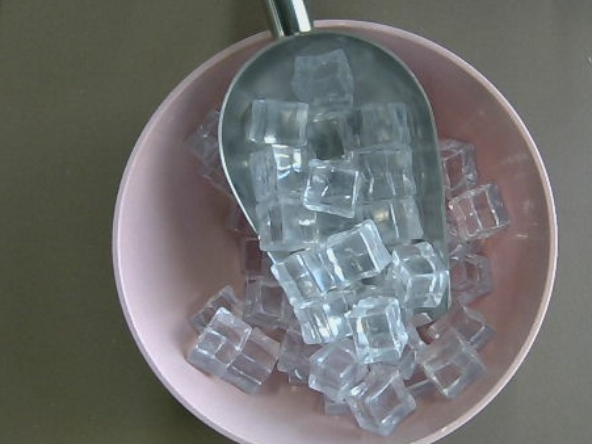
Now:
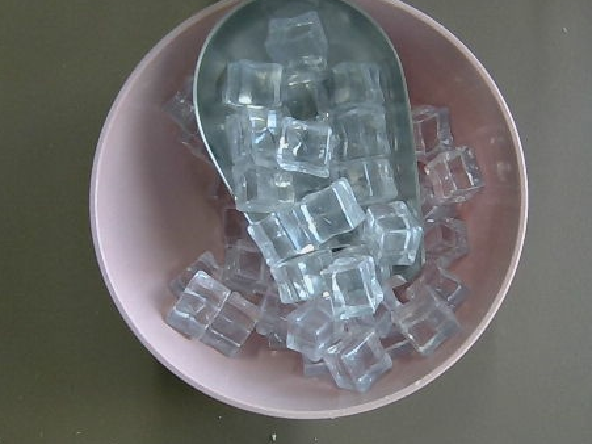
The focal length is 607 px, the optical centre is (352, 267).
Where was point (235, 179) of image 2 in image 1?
[259, 217]
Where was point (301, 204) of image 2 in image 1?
[326, 247]
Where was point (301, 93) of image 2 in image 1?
[326, 130]
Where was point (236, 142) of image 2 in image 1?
[261, 180]
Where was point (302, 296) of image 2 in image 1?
[326, 337]
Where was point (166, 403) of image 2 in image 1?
[182, 434]
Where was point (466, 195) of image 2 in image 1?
[491, 232]
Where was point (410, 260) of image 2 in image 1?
[435, 302]
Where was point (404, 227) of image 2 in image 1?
[431, 271]
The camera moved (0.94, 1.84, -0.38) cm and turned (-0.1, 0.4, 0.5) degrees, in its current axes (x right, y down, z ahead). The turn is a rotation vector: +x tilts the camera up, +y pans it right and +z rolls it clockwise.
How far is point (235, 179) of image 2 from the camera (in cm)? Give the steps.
Same point in image 1: (259, 217)
Lens distortion: small
With the camera's turn undone = (259, 217) rotated by (0.1, -0.4, -0.5) degrees = (254, 217)
Parallax in y = 217 − 179 = 38 px
Pixels from centre = 217 − 267 = -50 px
Depth = (focal length × move down − pixels from centre × move ahead) / parallax = (607 × 1.84 − (-50) × (-0.38)) / 38 = (1116.88 − 19) / 38 = 1097.88 / 38 = 28.9 cm
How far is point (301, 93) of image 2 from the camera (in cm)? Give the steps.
Same point in image 1: (326, 130)
Lens distortion: small
With the camera's turn undone = (326, 130) rotated by (0.1, -0.4, -0.5) degrees = (321, 129)
Parallax in y = 129 − 93 = 36 px
Pixels from centre = 129 − 267 = -138 px
Depth = (focal length × move down − pixels from centre × move ahead) / parallax = (607 × 1.84 − (-138) × (-0.38)) / 36 = (1116.88 − 52.44) / 36 = 1064.44 / 36 = 29.6 cm
